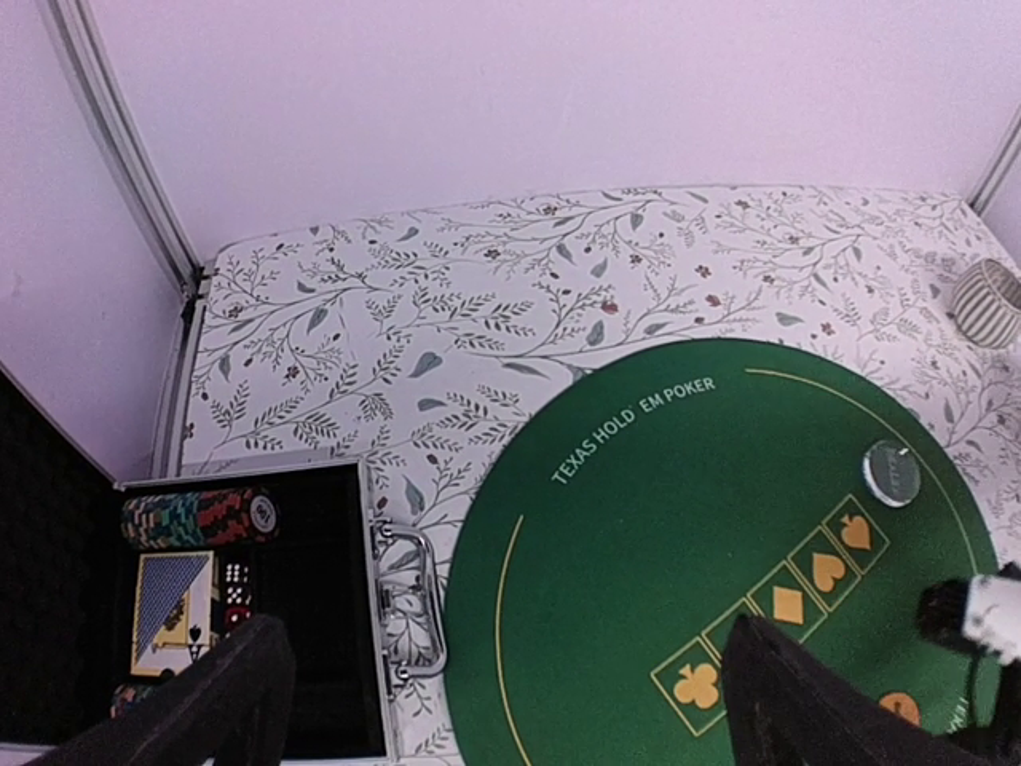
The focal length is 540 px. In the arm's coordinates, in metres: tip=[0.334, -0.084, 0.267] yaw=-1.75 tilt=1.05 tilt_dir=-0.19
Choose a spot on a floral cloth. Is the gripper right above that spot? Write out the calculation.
Floral cloth: pixel (394, 342)
Where the gripper would land: (498, 692)
Error right in the picture ≈ -0.091 m
Error up in the picture ≈ 0.278 m
Picture right, in the arm's axes = (cos(yaw), sin(yaw)) = (cos(-1.75), sin(-1.75)) = (-0.178, -0.984)
Picture up, in the arm's axes = (-sin(yaw), cos(yaw)) = (0.984, -0.178)
Move = error right × picture right + error up × picture up = -0.091 × (-0.178, -0.984) + 0.278 × (0.984, -0.178) = (0.290, 0.040) m
New position = tip + move = (0.334, -0.084) + (0.290, 0.040) = (0.624, -0.044) m
Distance to move = √(0.290² + 0.040²) = 0.293 m
Lined up (within 0.02 m)? 0.293 ≥ 0.02, so no
